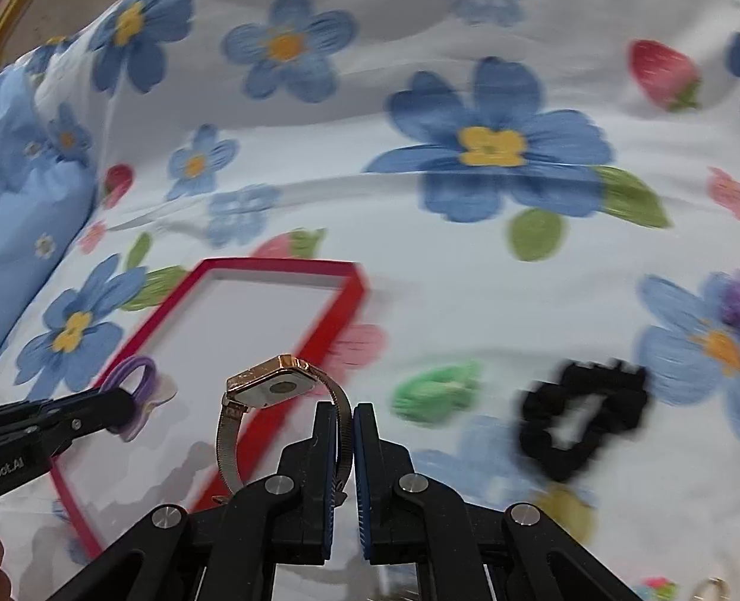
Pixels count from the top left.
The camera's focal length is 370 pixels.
Distance of point (417, 158) from the lens?

395 mm

Could you work out the distance between point (180, 111) and point (313, 530)?

609 mm

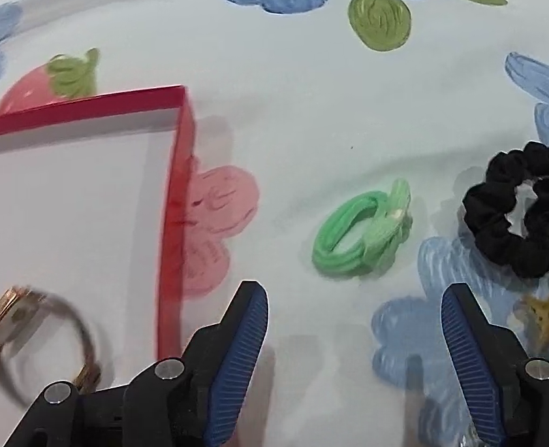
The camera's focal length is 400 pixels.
Distance of point (178, 108) from the lens?

212 mm

Could you work out the distance between point (315, 338) and point (296, 429)?

40 mm

